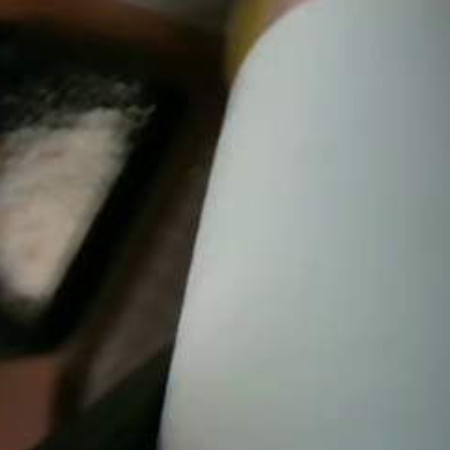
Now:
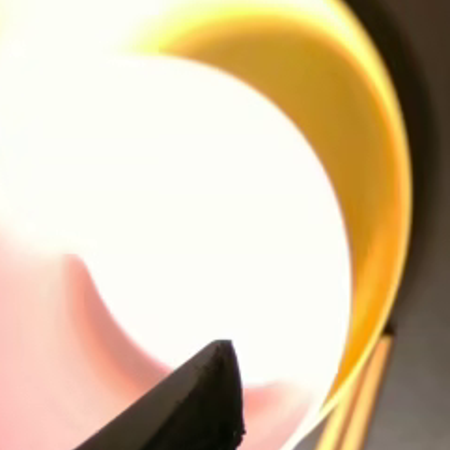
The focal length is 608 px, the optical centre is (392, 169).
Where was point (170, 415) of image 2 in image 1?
on the gripper
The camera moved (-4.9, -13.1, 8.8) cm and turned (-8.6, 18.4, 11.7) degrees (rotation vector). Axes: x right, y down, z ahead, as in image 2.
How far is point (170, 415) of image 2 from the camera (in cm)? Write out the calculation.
In image 1: it moves with the camera, so can't triangulate
Depth by eye ≈ 6.9 cm
